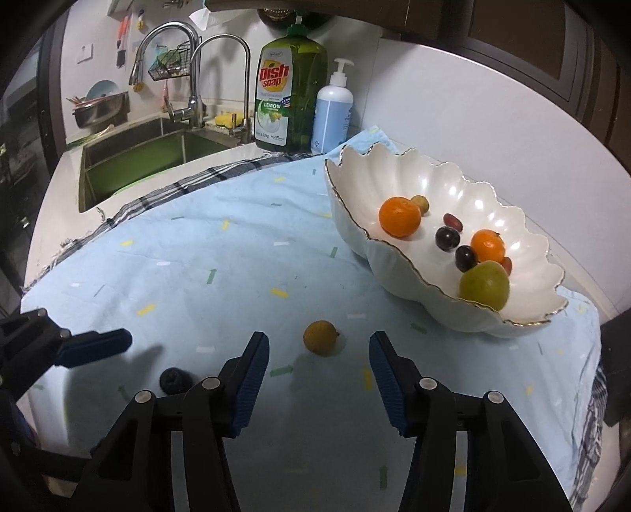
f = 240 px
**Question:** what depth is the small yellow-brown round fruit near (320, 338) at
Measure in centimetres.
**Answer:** 14.9 centimetres.

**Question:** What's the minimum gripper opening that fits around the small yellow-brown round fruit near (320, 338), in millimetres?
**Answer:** Close to 21 millimetres.

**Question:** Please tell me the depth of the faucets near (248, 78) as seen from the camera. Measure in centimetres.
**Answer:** That's 35.6 centimetres.

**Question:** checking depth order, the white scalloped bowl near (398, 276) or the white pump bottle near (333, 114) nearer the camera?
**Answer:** The white scalloped bowl is in front.

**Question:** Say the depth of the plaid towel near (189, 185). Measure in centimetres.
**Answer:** Estimated at 28.2 centimetres.

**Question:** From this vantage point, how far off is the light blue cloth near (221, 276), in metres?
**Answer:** That's 0.189 metres.

